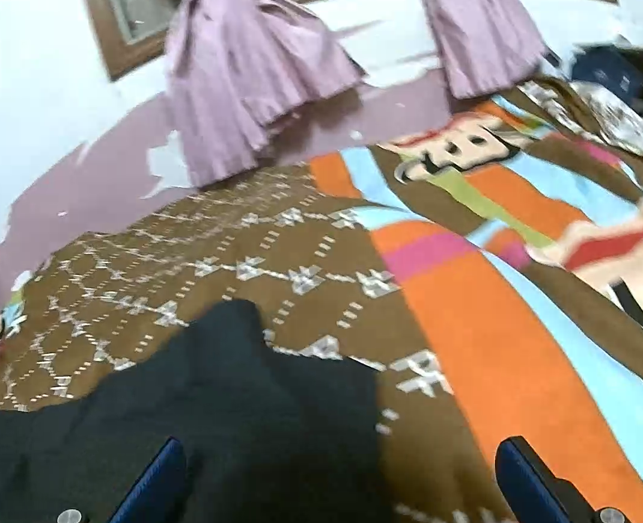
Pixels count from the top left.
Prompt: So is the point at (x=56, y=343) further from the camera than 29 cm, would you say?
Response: yes

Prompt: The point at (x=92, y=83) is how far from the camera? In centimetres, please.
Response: 79.7 cm

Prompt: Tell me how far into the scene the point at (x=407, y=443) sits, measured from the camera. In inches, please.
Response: 6.1 in

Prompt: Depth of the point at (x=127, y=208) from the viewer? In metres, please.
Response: 0.959 m

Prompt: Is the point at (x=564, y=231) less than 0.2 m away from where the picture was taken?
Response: no

